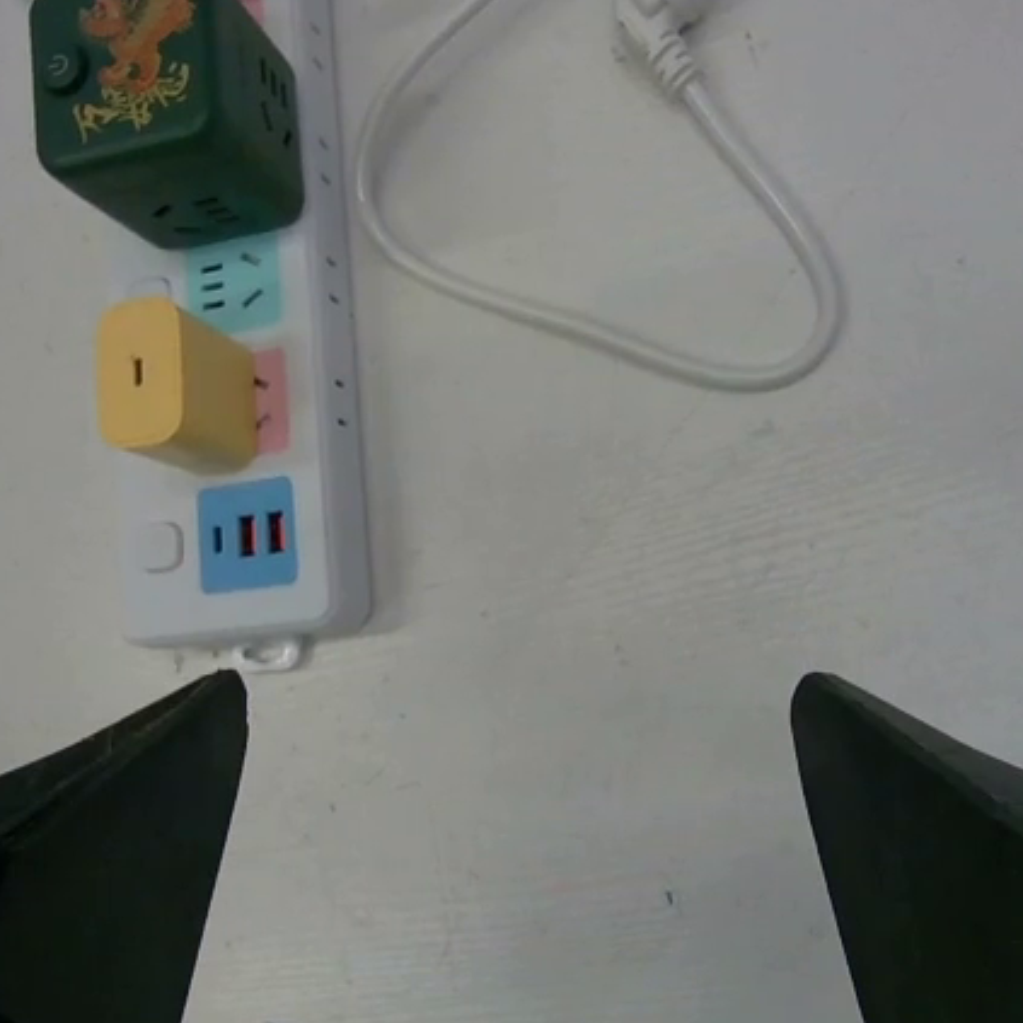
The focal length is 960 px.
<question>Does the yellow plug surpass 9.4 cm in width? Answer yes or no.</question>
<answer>no</answer>
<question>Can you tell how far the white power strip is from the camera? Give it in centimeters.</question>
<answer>30.1 cm</answer>
